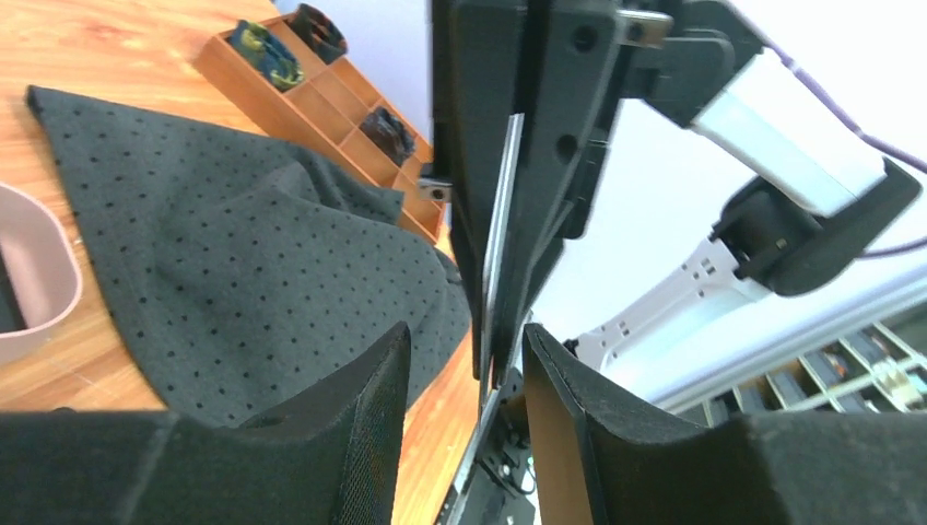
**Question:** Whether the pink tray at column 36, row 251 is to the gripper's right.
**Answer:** no

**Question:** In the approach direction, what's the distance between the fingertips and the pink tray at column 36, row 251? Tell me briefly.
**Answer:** 10.1 cm more.

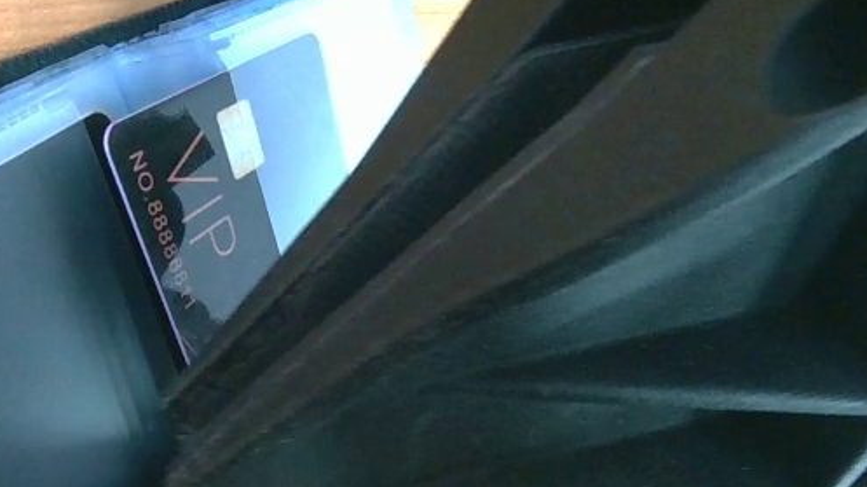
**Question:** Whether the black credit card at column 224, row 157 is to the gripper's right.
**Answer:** no

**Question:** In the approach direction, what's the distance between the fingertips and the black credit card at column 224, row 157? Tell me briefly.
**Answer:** 1.9 cm more.

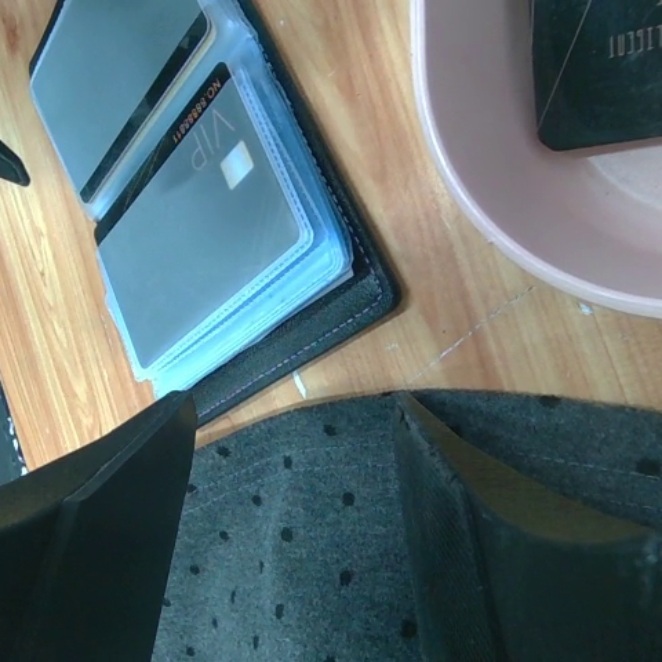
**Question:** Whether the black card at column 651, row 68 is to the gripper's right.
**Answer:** yes

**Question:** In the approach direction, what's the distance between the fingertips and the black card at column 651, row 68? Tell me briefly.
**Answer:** 1.1 cm more.

